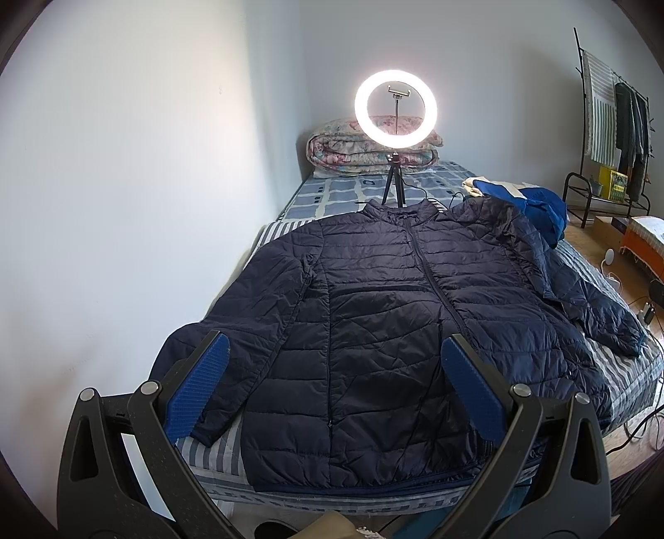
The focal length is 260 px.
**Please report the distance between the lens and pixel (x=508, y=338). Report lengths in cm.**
Approximately 29.2 centimeters.

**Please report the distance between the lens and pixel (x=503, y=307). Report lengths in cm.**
Approximately 35.8 centimeters.

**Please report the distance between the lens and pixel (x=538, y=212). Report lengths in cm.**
Approximately 53.2 centimeters.

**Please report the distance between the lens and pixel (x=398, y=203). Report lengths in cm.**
Approximately 81.3 centimeters.

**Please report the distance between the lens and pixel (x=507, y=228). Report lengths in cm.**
Approximately 51.6 centimeters.

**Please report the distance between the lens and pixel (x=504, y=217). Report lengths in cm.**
Approximately 53.0 centimeters.

